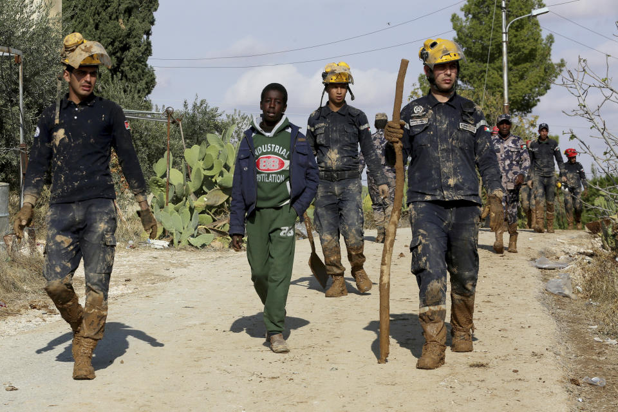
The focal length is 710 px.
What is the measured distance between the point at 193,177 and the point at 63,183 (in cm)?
966

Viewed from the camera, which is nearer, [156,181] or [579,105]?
[579,105]

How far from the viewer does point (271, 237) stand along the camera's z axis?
617cm

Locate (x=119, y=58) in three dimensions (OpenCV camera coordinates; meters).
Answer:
(-7.75, -6.01, 28.92)

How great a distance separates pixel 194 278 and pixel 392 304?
3394mm

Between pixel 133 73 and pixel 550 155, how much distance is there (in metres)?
17.6

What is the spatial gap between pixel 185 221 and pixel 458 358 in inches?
359

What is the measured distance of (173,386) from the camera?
5086 millimetres

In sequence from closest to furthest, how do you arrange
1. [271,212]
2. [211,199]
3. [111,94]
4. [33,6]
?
[271,212], [211,199], [33,6], [111,94]

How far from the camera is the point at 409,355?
5.87m

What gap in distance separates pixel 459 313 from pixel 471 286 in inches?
10.8

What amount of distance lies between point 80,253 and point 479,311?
434cm

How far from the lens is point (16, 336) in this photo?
6.70 meters

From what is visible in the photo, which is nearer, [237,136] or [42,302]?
[42,302]

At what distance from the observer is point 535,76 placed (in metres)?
38.7

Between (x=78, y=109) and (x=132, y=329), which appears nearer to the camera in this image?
(x=78, y=109)

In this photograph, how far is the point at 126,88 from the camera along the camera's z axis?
28.3 metres

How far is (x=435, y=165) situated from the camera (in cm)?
560

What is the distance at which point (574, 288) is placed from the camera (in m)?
9.33

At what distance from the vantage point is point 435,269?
5.47m

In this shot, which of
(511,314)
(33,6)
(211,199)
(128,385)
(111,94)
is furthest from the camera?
(111,94)

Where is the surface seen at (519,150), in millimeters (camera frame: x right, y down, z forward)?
(3849, -1017, 12922)

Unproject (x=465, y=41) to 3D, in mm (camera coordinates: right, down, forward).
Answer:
(8886, -9323, 40125)
